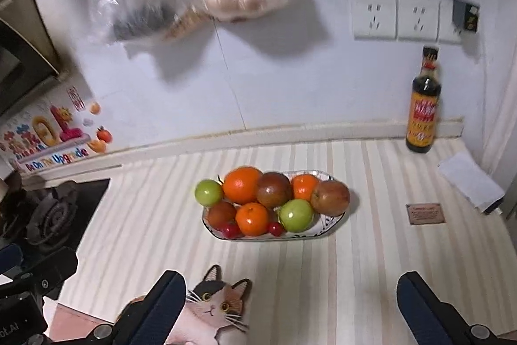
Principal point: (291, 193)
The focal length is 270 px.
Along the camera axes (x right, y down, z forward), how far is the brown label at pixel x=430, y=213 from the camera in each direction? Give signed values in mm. (265, 29, 466)
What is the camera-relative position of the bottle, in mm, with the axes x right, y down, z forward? (265, -219, 454)
